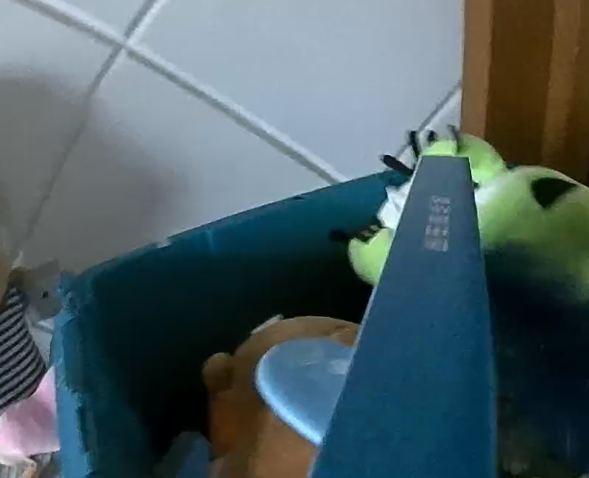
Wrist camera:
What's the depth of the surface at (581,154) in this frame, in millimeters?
606 mm
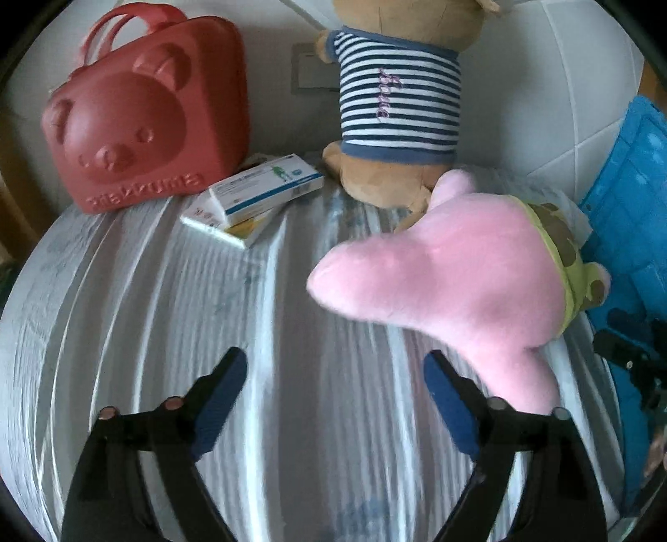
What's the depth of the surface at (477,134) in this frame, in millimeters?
381 mm
